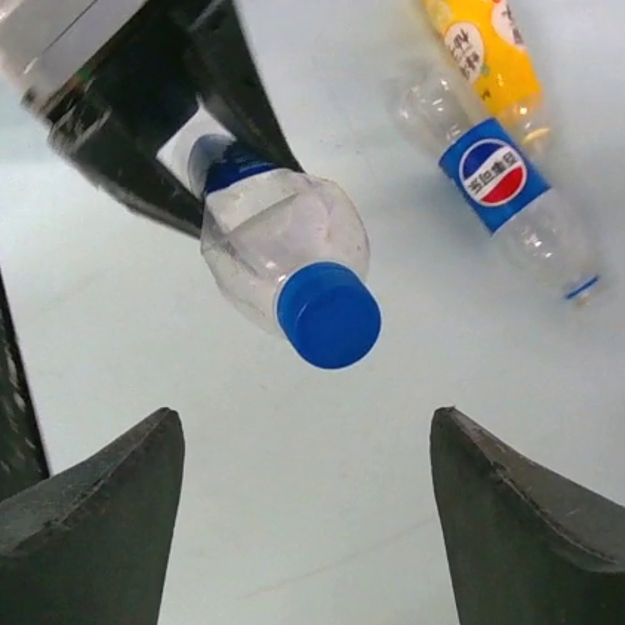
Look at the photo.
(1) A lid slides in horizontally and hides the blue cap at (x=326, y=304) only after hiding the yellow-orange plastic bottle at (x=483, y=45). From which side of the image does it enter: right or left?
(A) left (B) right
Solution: B
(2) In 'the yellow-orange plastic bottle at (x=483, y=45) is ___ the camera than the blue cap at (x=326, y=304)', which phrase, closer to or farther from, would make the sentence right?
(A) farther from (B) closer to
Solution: A
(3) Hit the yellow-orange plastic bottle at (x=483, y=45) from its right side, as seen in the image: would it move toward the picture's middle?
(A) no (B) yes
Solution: B
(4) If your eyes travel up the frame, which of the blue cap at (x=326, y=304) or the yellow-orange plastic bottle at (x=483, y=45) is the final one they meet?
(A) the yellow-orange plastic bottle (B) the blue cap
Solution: A
